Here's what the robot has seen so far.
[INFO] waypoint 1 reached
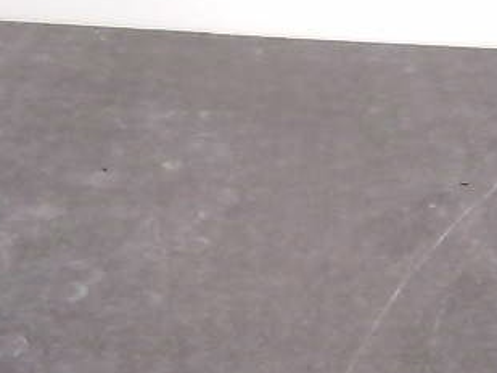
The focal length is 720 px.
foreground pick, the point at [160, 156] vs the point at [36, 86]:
point at [160, 156]
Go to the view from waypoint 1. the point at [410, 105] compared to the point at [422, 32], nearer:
point at [410, 105]
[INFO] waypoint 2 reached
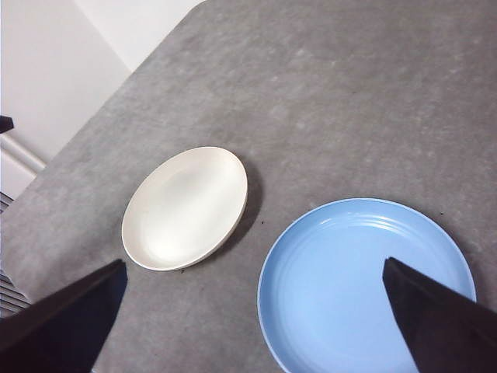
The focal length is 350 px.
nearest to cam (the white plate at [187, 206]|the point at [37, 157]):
white plate at [187, 206]
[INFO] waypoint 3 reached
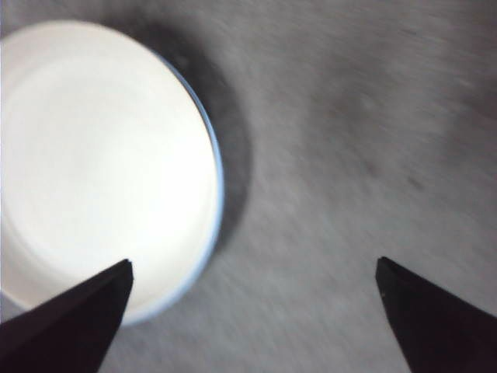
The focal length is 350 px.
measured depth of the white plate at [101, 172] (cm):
25.1
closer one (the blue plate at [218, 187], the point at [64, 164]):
blue plate at [218, 187]
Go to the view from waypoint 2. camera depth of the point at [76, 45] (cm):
129.8
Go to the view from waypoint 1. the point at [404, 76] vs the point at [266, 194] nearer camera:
point at [266, 194]
